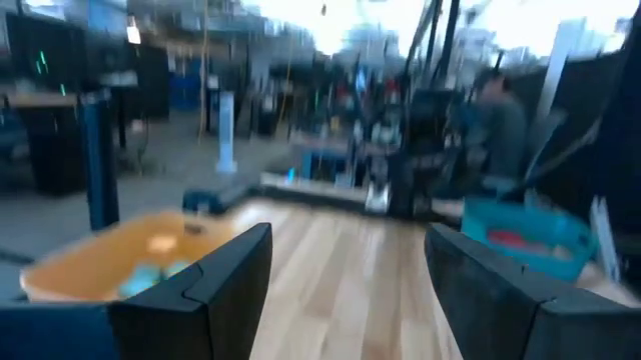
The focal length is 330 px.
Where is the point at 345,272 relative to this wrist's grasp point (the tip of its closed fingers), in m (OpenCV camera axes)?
(0.025, 0.121, 0.400)

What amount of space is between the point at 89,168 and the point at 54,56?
7.468 ft

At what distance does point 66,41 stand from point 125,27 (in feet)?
2.955

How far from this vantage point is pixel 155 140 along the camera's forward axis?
4.930 m

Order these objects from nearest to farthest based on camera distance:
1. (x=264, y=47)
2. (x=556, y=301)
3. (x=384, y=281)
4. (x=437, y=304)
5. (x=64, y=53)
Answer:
(x=556, y=301) → (x=437, y=304) → (x=384, y=281) → (x=64, y=53) → (x=264, y=47)

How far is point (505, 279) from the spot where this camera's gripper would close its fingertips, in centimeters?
5.0

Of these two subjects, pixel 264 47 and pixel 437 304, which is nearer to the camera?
pixel 437 304

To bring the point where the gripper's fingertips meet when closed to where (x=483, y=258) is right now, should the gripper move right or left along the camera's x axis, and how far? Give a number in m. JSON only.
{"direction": "right", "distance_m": 0.029}

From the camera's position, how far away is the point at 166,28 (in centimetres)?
457.8

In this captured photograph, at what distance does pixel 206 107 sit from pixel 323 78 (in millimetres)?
1831

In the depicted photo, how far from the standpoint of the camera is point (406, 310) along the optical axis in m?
0.430

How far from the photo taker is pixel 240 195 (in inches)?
29.76

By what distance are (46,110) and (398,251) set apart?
3.408m

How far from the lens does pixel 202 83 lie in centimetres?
477.1

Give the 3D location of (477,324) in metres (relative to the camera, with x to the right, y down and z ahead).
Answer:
(0.037, 0.034, 0.078)

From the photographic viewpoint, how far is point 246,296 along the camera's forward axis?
0.080 m

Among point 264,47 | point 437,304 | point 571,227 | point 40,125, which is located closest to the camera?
point 437,304

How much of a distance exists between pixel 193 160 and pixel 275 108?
133.7 centimetres

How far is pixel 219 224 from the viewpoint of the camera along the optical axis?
45.5cm

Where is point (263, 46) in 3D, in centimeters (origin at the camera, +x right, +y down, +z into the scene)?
(-80.9, -188.2, 445.5)

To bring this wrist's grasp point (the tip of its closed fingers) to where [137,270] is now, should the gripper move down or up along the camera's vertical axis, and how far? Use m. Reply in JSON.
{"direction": "down", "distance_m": 0.090}

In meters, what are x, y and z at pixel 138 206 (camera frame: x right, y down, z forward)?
(-1.565, 0.200, 2.746)

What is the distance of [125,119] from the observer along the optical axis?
401.7 cm

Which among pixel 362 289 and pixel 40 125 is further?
pixel 40 125

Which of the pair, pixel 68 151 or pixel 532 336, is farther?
pixel 68 151

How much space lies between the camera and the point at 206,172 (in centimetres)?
388.0

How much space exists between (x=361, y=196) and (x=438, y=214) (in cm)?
19.3
